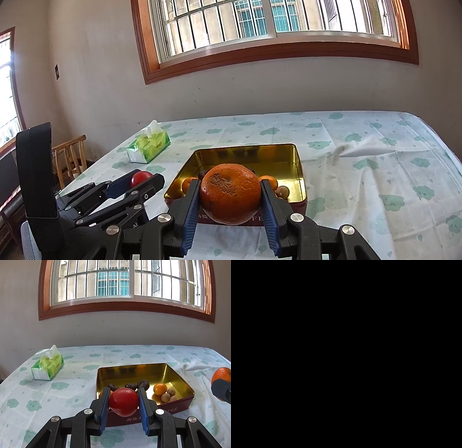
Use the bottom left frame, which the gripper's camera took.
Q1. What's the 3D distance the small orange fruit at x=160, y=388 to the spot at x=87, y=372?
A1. 26.7 cm

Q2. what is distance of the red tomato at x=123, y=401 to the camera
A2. 9.7 cm

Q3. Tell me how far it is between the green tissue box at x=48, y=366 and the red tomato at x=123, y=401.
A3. 36.7 cm

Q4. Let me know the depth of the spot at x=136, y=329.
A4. 76.6 cm

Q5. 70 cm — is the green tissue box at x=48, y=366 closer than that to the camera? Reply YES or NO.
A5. YES

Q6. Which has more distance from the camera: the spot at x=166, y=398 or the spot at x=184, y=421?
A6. the spot at x=166, y=398

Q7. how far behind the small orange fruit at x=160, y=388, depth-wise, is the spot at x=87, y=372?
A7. 13.9 cm

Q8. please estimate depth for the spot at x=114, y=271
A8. 79.8 cm

